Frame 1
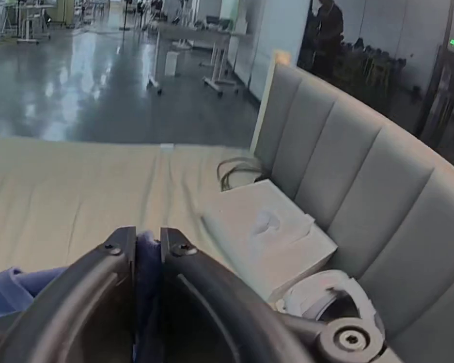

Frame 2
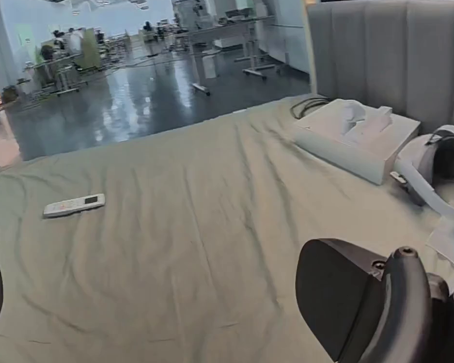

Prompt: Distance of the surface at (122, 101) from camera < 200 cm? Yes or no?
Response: No

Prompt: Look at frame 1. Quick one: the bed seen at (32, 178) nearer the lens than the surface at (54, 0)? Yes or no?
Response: Yes

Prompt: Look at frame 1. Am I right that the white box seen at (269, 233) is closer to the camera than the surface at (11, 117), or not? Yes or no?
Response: Yes

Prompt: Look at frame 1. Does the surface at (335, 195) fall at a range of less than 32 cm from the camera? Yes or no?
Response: No

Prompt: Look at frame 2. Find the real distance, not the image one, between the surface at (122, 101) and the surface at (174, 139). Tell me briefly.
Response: Just about 306.5 cm.

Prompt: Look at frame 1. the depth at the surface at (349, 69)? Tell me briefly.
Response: Somewhere near 413.7 cm.

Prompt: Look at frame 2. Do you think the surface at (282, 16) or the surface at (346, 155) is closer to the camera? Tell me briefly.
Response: The surface at (346, 155), I think.

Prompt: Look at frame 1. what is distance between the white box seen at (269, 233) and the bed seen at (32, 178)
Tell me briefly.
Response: Around 64.0 cm.

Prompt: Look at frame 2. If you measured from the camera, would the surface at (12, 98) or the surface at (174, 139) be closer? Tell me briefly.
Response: The surface at (174, 139), I think.

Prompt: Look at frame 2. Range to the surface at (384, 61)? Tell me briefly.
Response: I'd estimate 65.9 cm.

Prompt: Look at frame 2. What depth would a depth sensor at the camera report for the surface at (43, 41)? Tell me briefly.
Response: About 526.0 cm from the camera.

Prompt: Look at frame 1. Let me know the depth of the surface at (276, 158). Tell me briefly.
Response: Somewhere near 92.8 cm.

